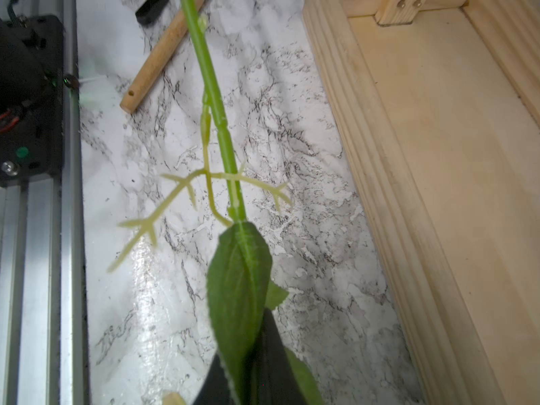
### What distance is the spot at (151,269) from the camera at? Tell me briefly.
7.4 inches.

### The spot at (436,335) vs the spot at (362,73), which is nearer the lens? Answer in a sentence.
The spot at (436,335) is closer.

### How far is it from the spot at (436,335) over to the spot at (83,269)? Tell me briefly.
Best guess: 10.9 inches.

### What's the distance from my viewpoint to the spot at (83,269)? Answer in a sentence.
The camera is 7.2 inches from the spot at (83,269).

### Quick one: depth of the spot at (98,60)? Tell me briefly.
Close to 9.7 inches.

